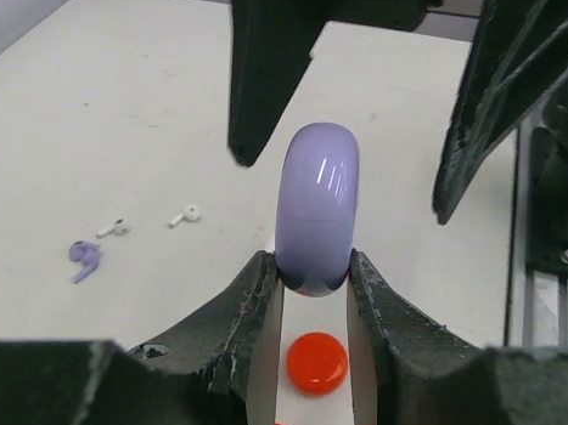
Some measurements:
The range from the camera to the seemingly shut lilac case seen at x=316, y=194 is 11 centimeters.
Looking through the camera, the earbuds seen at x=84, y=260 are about 45 centimeters away.
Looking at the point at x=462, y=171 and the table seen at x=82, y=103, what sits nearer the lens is the point at x=462, y=171.
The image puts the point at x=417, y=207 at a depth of 48 centimeters.
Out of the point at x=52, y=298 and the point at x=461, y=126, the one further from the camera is the point at x=52, y=298.
